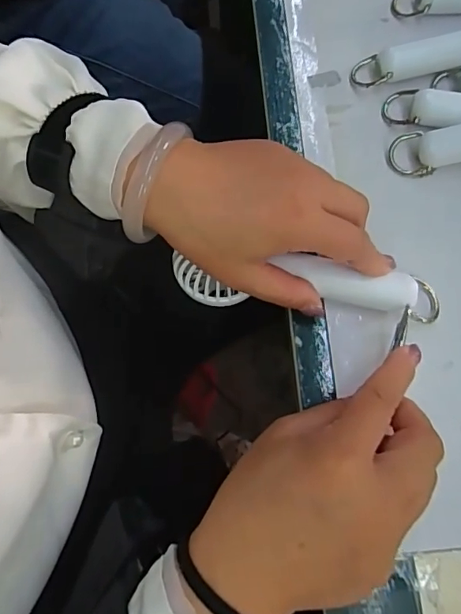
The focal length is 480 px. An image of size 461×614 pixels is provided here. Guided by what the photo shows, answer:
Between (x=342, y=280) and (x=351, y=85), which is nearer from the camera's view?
(x=342, y=280)

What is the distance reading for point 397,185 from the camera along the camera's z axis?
32.2 cm

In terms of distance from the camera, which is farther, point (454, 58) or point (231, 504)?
point (454, 58)

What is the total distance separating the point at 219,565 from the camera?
232mm

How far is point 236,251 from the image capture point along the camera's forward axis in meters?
0.247

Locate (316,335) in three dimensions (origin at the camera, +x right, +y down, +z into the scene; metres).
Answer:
(0.054, 0.016, 0.303)

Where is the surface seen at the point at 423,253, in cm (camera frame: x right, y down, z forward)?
(12.6, -3.6, 31.0)

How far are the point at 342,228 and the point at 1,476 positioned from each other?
196 mm

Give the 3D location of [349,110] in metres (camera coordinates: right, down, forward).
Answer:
(0.087, -0.145, 0.335)

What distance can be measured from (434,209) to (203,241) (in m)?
0.170

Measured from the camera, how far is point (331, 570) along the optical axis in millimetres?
226

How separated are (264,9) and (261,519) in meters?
0.359

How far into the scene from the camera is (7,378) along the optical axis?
0.756 ft

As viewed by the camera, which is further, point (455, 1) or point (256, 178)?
point (455, 1)

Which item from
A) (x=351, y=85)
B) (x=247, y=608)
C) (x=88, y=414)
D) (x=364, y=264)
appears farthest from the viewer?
(x=351, y=85)

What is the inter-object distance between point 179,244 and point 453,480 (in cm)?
20.2

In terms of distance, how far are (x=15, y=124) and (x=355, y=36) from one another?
258 mm

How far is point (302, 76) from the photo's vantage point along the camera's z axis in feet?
1.125

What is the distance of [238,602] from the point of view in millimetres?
230

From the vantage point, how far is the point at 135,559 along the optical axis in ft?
0.913

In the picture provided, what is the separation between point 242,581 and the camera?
23.0 centimetres

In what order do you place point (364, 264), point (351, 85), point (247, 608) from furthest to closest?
point (351, 85), point (364, 264), point (247, 608)

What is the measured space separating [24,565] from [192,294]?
0.545 ft
